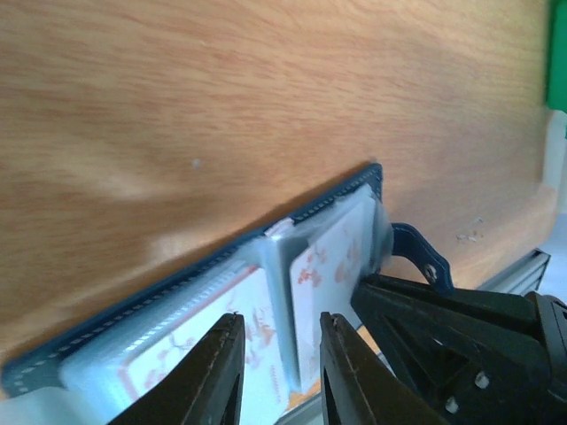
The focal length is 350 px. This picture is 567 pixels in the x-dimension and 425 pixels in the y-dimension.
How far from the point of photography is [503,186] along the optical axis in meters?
0.315

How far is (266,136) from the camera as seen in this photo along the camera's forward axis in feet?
0.397

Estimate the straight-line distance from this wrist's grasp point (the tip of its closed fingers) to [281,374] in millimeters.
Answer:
70

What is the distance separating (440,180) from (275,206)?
0.139 m

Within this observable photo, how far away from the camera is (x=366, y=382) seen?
0.060 metres

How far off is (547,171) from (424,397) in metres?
0.341

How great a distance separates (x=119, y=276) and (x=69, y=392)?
0.035 meters

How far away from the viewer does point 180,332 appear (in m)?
0.105

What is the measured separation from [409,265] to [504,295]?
68mm

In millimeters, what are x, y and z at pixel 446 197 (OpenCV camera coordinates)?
(114, -8, 239)

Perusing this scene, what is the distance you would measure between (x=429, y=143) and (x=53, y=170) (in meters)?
0.184

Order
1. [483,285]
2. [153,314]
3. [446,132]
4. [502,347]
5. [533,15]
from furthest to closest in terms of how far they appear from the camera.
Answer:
[483,285] > [533,15] > [446,132] > [502,347] > [153,314]

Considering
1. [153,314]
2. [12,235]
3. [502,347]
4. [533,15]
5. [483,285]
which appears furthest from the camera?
[483,285]

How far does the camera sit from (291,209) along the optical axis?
141mm

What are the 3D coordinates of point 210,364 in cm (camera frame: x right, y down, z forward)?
(-1.4, 3.0, 6.6)

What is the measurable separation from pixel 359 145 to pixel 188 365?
12.1 centimetres

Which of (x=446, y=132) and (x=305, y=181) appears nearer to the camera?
(x=305, y=181)

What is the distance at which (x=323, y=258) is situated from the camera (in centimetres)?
14.6

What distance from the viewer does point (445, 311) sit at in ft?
0.514

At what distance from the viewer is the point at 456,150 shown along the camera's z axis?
225 mm

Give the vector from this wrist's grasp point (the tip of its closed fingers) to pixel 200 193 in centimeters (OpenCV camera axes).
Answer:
(-2.6, -3.9, 1.6)

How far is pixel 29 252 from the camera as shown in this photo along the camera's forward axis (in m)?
0.085

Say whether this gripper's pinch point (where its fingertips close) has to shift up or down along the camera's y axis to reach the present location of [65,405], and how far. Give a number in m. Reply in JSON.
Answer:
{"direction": "down", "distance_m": 0.022}

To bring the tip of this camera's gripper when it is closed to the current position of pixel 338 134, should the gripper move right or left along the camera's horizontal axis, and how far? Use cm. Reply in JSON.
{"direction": "right", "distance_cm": 2.4}

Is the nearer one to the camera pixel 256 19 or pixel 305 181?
pixel 256 19

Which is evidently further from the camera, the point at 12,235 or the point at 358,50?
the point at 358,50

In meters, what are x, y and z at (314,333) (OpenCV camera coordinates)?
(0.016, 0.057, 0.159)
